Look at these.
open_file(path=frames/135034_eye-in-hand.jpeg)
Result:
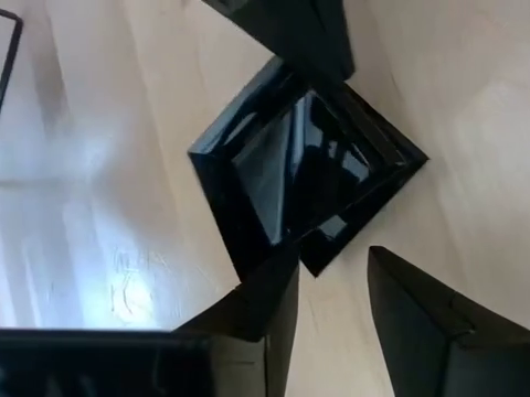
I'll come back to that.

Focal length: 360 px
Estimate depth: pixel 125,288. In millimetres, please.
~257 mm.

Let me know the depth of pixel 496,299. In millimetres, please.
~111 mm.

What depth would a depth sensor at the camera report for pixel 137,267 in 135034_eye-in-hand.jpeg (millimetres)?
~247 mm.

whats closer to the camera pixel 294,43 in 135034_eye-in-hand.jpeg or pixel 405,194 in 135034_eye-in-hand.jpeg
Pixel 294,43 in 135034_eye-in-hand.jpeg.

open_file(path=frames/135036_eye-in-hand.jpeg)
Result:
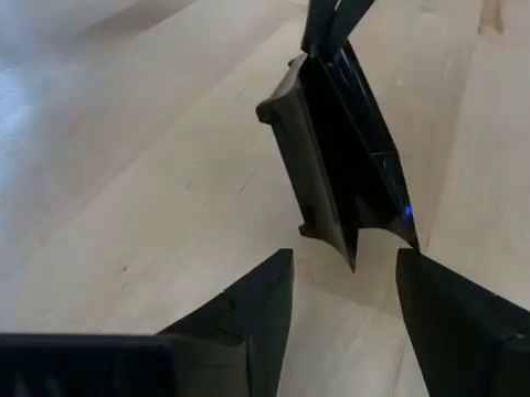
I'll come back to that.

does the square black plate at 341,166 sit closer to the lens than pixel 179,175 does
Yes.

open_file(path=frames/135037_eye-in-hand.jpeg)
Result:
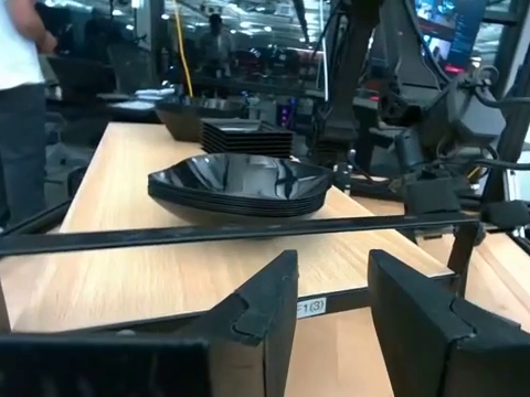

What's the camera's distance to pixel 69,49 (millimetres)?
~3392 mm.

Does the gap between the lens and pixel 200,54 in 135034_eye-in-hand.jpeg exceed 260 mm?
No.

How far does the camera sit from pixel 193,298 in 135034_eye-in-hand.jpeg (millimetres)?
~212 mm.

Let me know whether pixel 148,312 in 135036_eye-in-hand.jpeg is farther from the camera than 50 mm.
Yes.

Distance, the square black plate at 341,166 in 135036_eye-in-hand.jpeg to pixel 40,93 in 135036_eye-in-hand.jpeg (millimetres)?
~212 mm.

